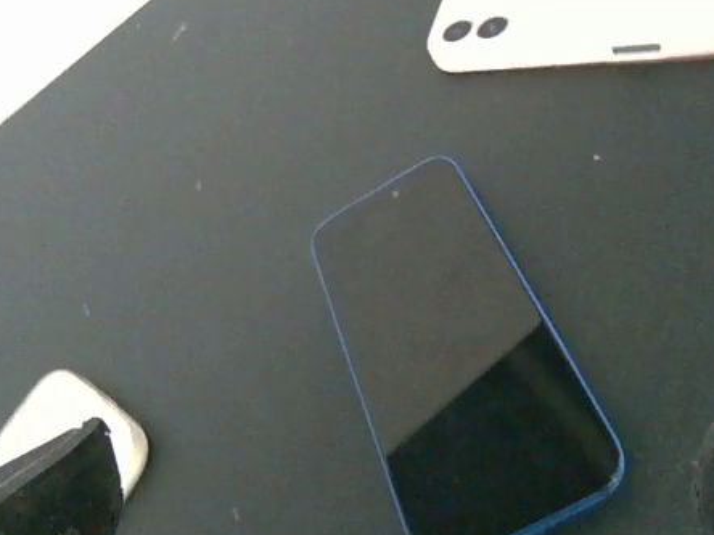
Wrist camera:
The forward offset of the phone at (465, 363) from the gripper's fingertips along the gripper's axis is 0.11 m.
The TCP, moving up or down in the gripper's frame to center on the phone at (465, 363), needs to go 0.06 m down.
